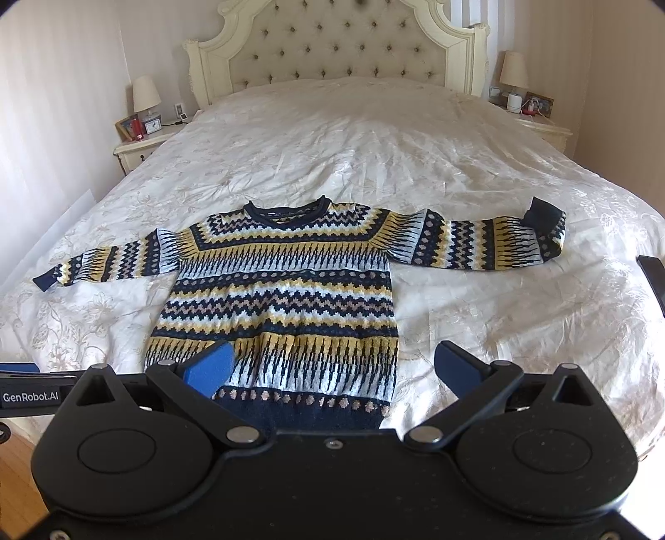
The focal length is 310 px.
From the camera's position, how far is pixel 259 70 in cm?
160.3

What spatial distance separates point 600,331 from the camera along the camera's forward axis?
1.019 feet

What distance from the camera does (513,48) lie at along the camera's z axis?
1410 millimetres

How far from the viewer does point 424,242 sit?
0.57 meters

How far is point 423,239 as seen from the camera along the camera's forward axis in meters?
0.57

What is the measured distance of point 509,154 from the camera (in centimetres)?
89.5

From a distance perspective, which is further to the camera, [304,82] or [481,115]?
[304,82]

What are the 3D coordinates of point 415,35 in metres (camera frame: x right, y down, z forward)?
(0.474, -1.433, 1.424)

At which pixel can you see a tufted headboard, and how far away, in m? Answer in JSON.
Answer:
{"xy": [336, 42], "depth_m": 1.481}

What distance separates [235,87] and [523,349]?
6.759ft

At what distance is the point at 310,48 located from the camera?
150.9cm

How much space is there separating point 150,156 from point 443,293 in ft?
4.07

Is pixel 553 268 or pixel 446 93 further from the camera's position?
pixel 446 93

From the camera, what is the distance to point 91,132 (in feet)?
4.45

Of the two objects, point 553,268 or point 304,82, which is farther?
point 304,82

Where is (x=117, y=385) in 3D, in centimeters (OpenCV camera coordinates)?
(-6.2, 3.2, 6.8)

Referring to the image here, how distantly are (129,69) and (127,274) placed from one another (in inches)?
82.13

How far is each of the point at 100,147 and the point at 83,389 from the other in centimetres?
221.4
